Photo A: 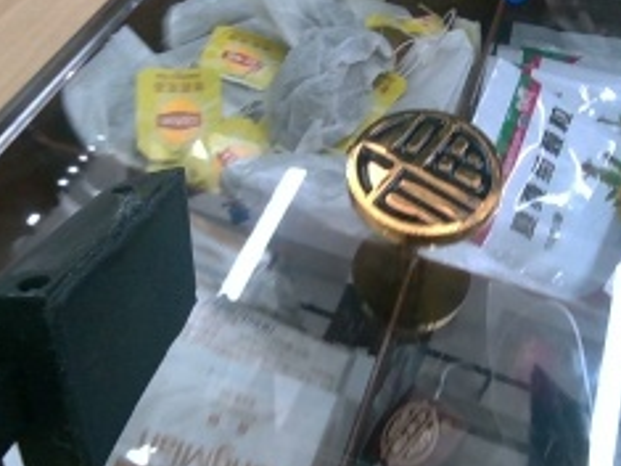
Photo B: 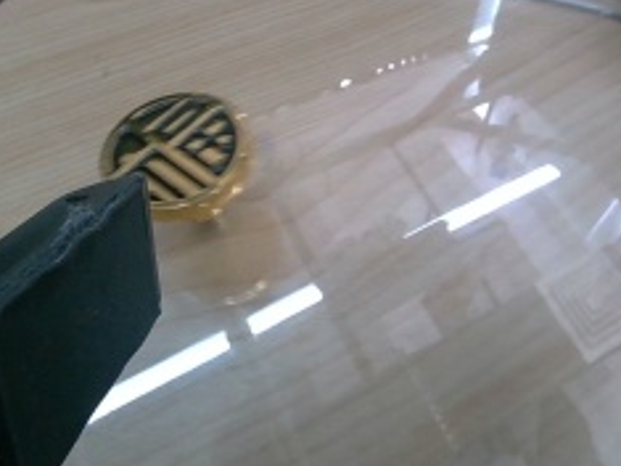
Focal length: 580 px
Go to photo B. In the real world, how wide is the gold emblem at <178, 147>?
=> ~0.03 metres
